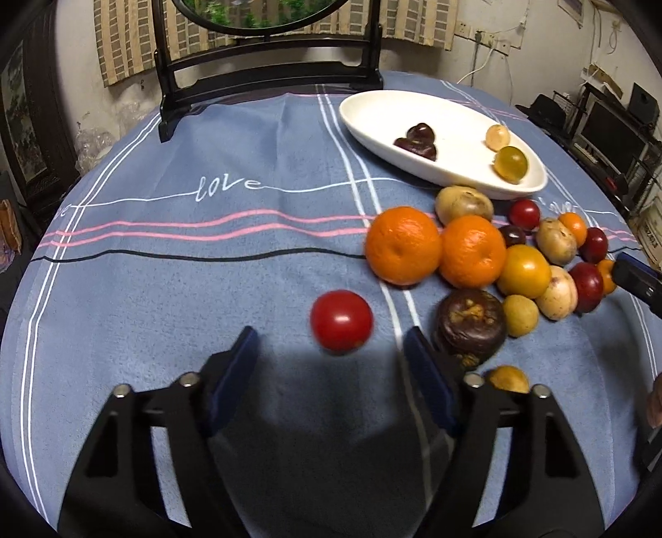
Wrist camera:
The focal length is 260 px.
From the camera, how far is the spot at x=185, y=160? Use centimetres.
23.0 centimetres
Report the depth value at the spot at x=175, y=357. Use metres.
0.112 metres
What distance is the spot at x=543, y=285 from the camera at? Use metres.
0.119 metres
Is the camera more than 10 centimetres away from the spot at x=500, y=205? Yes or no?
yes
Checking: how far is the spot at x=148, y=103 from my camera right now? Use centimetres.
74.2 centimetres
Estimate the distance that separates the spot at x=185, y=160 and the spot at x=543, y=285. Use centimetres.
34.0 centimetres
